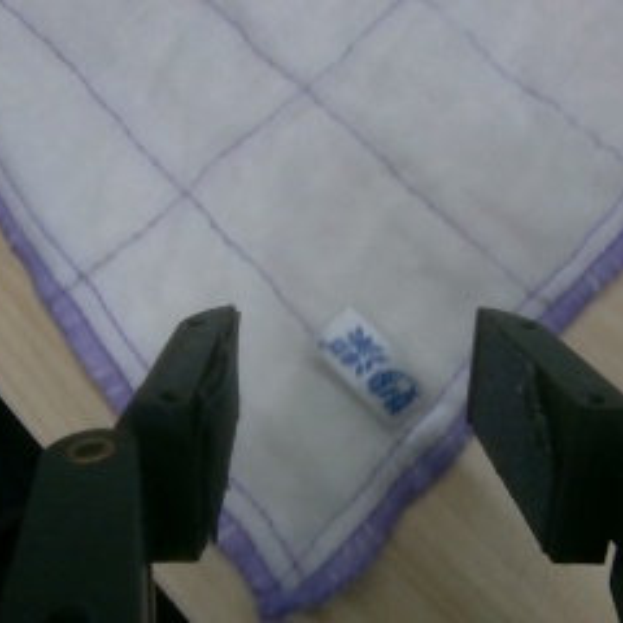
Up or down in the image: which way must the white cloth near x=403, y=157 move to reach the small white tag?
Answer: down
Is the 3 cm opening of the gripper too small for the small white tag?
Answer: no
